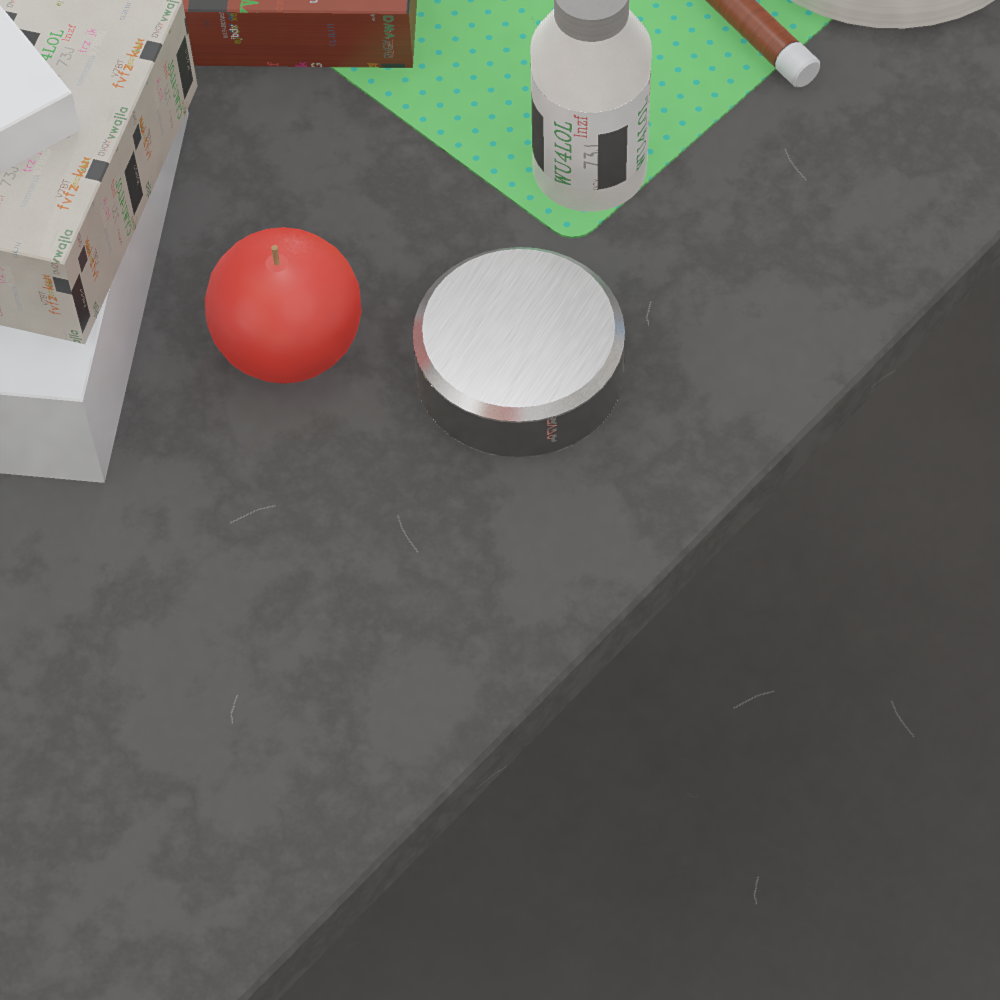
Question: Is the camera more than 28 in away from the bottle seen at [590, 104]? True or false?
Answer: True.

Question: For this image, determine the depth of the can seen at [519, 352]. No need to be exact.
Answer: 43 in.

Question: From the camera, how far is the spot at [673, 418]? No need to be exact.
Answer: 44 in.

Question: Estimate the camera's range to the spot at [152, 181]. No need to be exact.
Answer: 44 in.

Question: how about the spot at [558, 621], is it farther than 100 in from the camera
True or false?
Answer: False.

